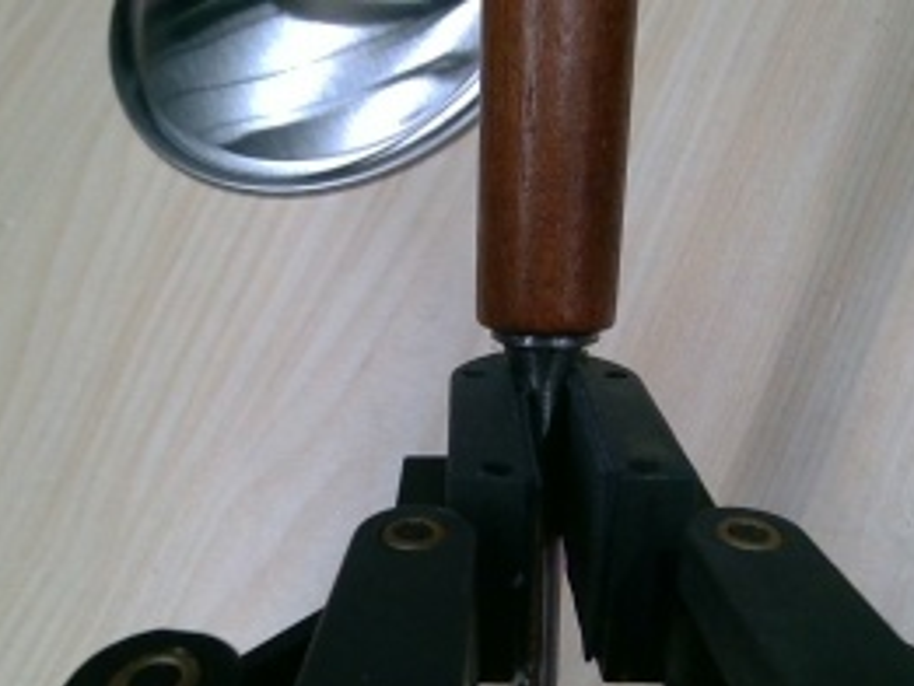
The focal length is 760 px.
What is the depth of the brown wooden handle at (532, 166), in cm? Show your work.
Physical span ~ 1.8 cm
Edge pixels: (480, 165), (623, 169)
Span in the image = sqrt((623 - 480)**2 + (169 - 165)**2) = 143 px
Distance = focal length * physical span / span in the image = 760 * 1.8 / 143 = 9.6 cm
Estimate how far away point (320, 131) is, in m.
0.22
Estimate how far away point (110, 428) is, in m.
0.21
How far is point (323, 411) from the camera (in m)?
0.20
